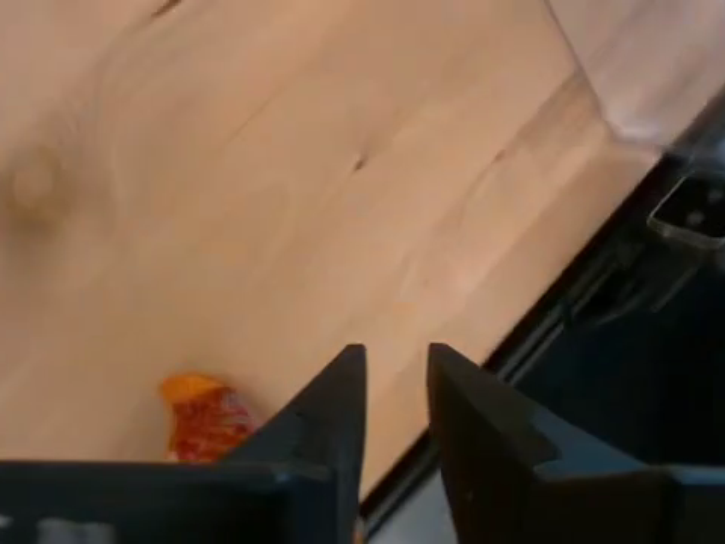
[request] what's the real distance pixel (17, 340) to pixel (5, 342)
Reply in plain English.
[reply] Straight line: 0.4cm.
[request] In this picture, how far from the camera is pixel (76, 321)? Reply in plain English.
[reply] 17.5cm, roughly.
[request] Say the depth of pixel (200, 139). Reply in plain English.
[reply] 17.5cm, roughly.
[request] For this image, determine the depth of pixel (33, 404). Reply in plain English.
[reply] Pixel (33, 404) sits about 17.7cm away.
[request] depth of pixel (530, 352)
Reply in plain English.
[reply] Close to 30.0cm.
